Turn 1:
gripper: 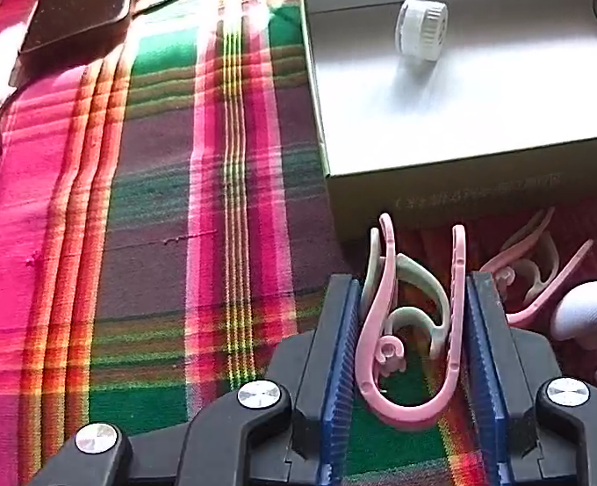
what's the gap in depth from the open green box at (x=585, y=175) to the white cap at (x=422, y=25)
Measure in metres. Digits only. 0.045
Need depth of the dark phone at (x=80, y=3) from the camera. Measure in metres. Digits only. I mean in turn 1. 0.297
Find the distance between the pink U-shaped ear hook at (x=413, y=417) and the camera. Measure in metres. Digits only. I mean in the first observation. 0.104
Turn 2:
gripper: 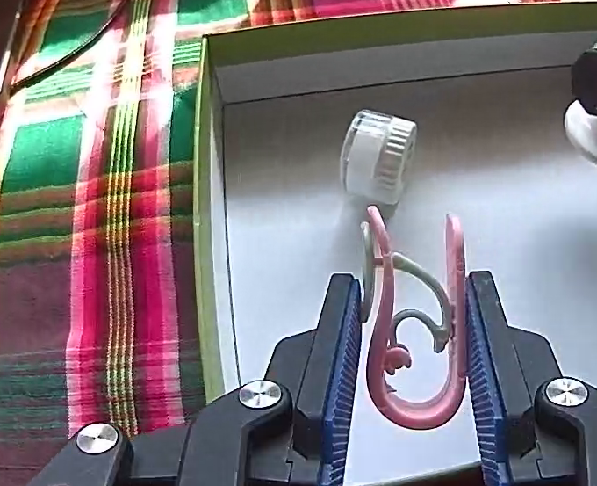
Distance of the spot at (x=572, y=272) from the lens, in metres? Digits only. 0.156
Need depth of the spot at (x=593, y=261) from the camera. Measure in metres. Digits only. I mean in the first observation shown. 0.169
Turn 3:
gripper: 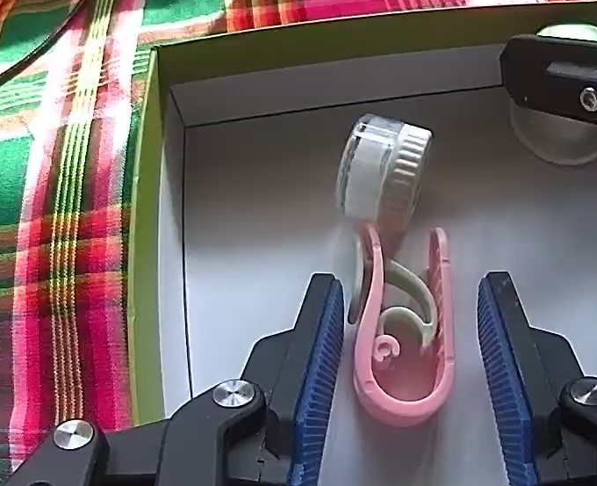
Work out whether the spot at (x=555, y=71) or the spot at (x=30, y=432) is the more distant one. spot at (x=30, y=432)
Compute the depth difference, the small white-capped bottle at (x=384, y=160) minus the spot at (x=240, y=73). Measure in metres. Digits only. -0.024
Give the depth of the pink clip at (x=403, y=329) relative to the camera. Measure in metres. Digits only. 0.117
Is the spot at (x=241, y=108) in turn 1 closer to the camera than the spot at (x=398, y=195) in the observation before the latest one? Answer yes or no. no
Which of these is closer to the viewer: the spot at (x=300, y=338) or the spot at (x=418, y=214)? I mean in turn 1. spot at (x=300, y=338)
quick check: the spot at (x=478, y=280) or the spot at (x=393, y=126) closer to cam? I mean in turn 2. spot at (x=478, y=280)
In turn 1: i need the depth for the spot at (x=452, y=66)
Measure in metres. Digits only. 0.231
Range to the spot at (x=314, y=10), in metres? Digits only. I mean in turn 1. 0.264
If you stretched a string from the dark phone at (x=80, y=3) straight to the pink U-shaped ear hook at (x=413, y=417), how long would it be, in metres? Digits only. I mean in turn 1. 0.309
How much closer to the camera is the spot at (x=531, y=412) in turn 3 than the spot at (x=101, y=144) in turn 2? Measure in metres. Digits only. 0.128
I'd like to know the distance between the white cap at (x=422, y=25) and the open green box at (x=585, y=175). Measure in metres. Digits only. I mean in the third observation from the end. 0.097
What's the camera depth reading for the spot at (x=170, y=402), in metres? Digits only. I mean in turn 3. 0.113
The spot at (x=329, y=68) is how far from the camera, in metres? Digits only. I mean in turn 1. 0.240
